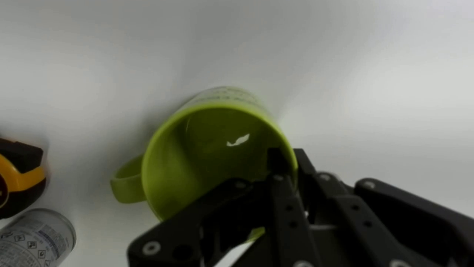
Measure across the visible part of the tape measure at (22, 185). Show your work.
Real size ≈ 5.7 cm
Endpoints: (22, 143), (22, 210)
Apparent size = 210 - 143 = 67 px
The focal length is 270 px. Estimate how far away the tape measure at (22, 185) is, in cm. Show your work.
Depth = focal length × real size / apparent size = 270 × 5.7 / 67 = 23.0 cm
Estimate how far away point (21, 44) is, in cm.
22.0
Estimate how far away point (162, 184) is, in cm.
17.1
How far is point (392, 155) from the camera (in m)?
0.243
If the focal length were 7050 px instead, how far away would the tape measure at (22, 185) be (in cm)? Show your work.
Depth = focal length × real size / apparent size = 7050 × 5.7 / 67 = 599.8 cm
